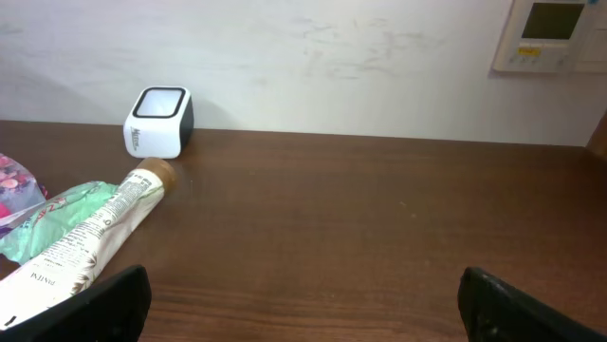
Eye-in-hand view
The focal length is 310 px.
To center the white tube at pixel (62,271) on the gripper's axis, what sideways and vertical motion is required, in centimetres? 20.9 cm left / 11.9 cm down
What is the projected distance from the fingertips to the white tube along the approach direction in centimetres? Roughly 13.1 cm
